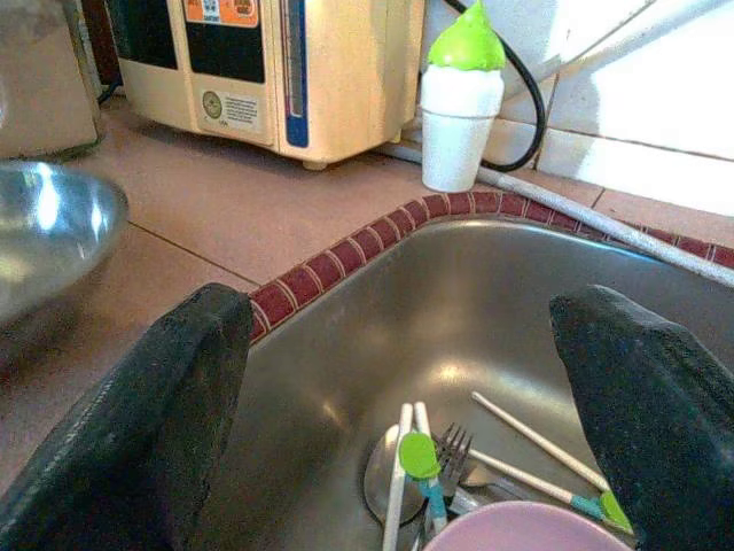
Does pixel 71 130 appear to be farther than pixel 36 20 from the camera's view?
Yes

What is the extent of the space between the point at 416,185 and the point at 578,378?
25.5 centimetres

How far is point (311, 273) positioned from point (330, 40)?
0.466ft

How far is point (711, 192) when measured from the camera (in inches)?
12.50

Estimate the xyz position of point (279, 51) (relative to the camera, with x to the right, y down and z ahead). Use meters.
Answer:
(-0.052, -0.134, 0.278)

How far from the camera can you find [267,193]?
306 millimetres

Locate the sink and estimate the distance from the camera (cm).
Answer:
(333, 431), 26.9 cm

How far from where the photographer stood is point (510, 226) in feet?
0.998

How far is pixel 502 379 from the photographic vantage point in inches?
12.89

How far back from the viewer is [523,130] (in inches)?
14.15

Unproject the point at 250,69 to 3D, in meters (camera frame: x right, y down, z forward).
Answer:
(-0.073, -0.130, 0.294)

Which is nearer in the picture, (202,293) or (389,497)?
(202,293)

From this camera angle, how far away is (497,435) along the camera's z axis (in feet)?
1.021

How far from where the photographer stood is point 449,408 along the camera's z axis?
32.3 cm

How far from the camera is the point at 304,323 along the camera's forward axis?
0.726 ft

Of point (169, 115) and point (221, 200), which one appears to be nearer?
point (221, 200)

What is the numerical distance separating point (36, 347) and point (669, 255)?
0.315 m

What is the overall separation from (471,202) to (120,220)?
21.6 centimetres
